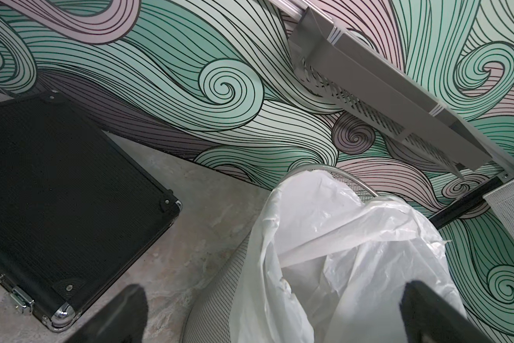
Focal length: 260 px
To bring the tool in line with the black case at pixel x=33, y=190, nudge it left.
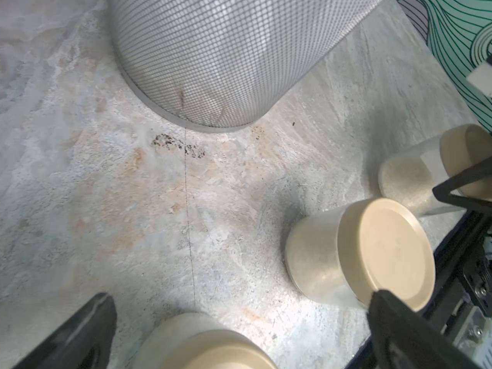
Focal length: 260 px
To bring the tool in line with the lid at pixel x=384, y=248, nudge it right.
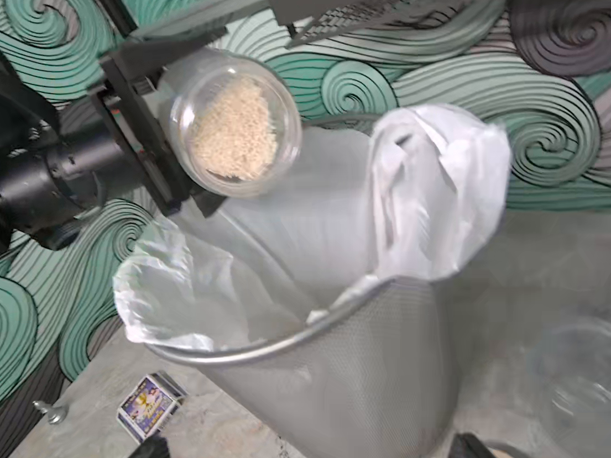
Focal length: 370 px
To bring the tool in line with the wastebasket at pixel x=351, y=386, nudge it right.
